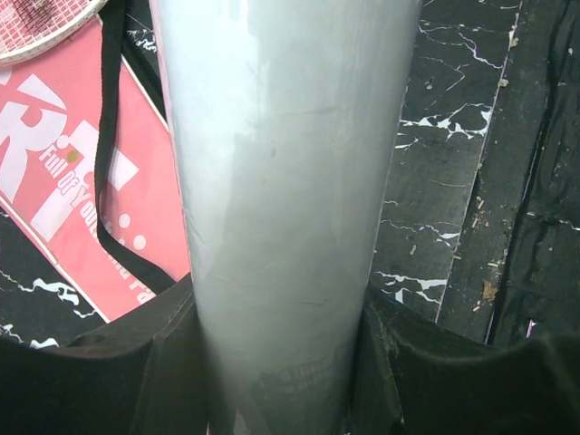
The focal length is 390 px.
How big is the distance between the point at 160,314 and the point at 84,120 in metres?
0.322

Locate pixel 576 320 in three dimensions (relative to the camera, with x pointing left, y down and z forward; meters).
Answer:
(-0.183, 0.066, 0.249)

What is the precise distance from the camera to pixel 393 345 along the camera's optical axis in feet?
0.243

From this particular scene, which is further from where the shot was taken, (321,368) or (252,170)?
(321,368)

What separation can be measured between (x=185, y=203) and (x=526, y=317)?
25.8cm

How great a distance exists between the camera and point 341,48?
0.063 meters

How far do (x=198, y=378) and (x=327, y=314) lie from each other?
0.133ft

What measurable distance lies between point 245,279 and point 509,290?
24.4cm

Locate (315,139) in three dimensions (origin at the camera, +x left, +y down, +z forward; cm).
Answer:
(-0.4, -1.4, 6.9)

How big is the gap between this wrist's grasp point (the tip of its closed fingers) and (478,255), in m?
0.182

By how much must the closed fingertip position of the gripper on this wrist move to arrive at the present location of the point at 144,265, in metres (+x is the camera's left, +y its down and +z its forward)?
(0.110, 0.018, 0.155)

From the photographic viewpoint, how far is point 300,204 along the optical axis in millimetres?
73

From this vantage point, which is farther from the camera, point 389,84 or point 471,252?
point 471,252

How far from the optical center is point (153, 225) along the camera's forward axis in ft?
1.027

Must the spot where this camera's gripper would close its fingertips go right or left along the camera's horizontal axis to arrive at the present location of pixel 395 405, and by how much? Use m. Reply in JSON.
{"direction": "right", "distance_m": 0.023}

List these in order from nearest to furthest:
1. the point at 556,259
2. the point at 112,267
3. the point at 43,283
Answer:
the point at 556,259 < the point at 112,267 < the point at 43,283

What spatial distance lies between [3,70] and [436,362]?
0.485m

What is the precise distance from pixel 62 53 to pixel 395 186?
1.098ft

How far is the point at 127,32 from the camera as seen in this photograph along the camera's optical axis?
375mm

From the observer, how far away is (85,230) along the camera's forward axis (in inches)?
12.81

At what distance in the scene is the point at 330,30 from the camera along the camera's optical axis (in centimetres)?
6.1

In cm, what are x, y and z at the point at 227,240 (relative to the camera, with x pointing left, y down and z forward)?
(1.2, 0.5, 7.8)

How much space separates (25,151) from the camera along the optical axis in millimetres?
359

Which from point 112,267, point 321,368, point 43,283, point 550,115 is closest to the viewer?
point 321,368

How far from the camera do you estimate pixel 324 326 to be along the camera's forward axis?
3.50 inches

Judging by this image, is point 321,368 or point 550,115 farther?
point 550,115

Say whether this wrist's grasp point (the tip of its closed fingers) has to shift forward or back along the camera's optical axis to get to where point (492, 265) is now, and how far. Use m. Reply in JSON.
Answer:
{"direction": "forward", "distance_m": 0.120}
